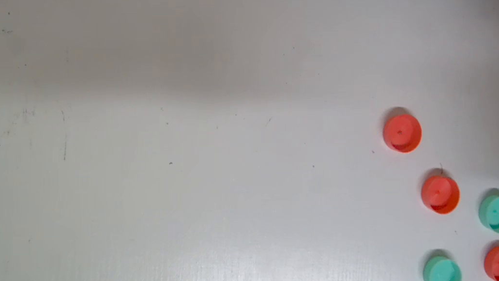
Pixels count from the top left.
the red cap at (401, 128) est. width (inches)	1.1
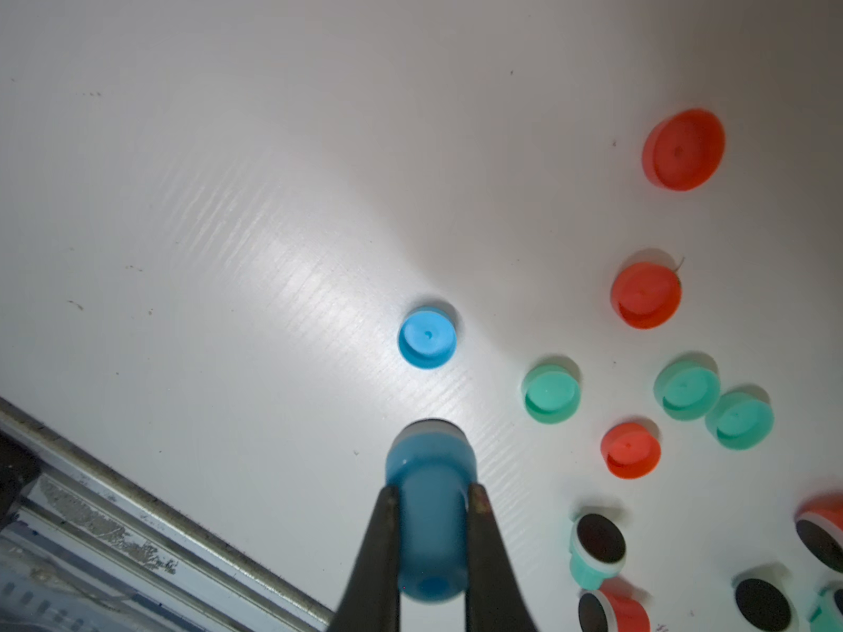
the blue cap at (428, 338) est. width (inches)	1.0
